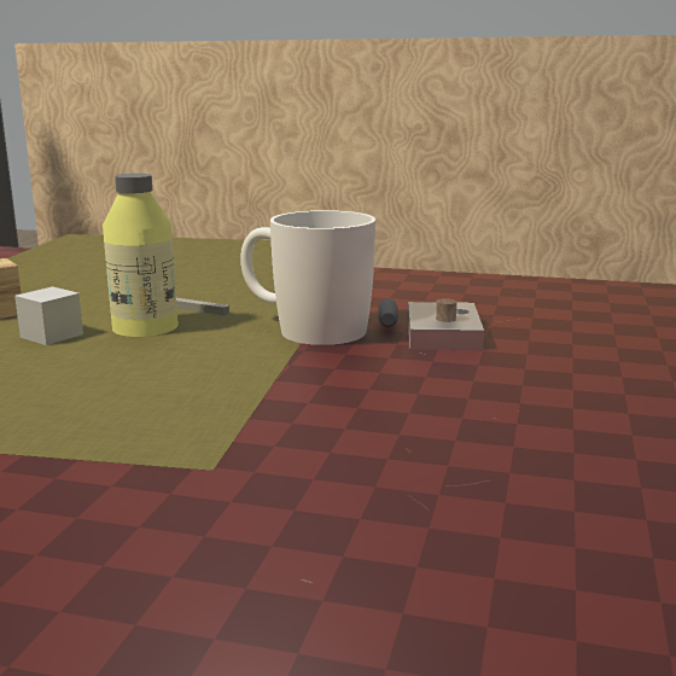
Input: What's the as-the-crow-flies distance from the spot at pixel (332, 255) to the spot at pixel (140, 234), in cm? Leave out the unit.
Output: 16.2
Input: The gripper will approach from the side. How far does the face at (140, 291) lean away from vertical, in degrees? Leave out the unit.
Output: 0
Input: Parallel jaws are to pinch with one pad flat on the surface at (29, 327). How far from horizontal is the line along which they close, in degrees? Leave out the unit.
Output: 0
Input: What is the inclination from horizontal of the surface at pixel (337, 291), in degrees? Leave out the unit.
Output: 86
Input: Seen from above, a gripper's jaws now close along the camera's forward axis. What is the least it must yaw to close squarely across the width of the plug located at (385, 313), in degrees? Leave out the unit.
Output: 87
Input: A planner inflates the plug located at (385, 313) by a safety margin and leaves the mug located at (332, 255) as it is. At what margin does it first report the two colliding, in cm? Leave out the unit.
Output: 1.2
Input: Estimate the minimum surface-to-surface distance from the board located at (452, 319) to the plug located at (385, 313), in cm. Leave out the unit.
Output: 0.9
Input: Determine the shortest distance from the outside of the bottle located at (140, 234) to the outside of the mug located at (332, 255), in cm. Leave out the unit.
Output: 5.9
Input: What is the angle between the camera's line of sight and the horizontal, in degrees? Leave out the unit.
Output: 18
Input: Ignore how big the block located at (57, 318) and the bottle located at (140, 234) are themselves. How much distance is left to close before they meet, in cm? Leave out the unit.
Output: 2.5
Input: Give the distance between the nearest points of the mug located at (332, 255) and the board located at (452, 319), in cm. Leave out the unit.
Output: 3.4
